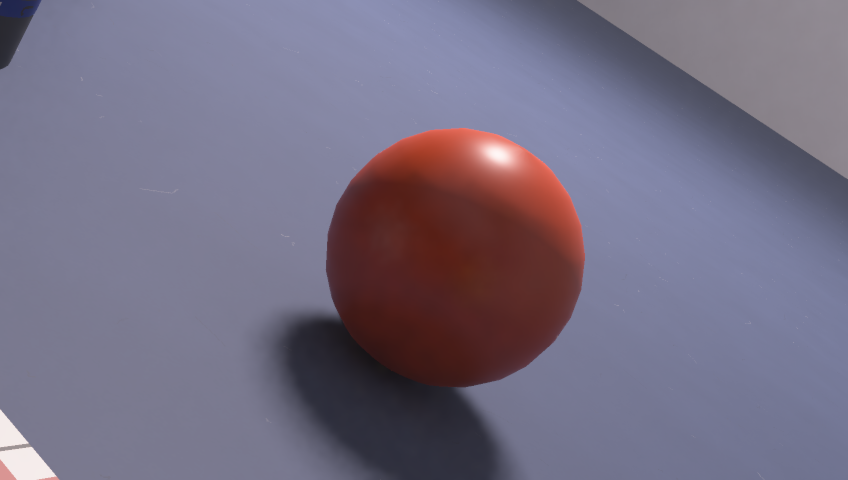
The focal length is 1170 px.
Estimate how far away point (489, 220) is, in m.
0.23
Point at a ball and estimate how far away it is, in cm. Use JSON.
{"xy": [455, 257], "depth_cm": 22.9}
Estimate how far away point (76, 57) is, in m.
0.33
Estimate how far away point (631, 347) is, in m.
0.39
